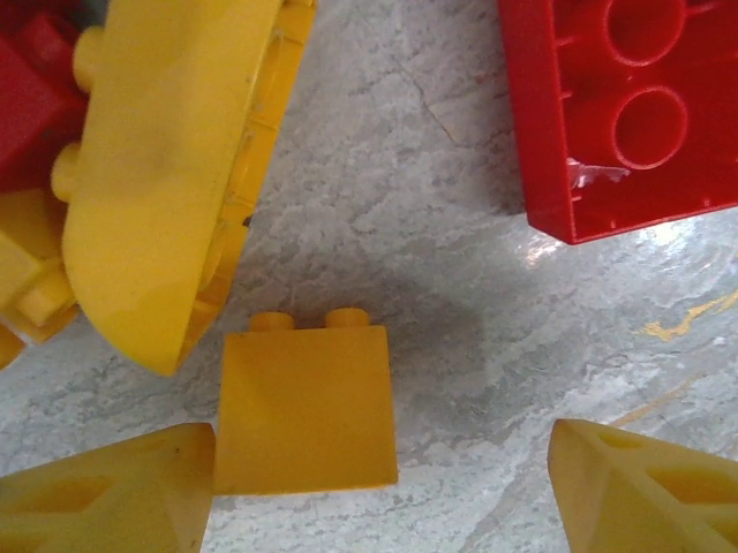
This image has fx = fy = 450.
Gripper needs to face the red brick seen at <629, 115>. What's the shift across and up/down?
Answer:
41 mm to the right and 64 mm up
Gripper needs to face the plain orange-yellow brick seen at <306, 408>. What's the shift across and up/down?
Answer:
14 mm to the left and 15 mm up
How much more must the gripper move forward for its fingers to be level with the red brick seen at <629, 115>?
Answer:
11 mm
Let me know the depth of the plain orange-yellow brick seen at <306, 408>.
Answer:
82 mm
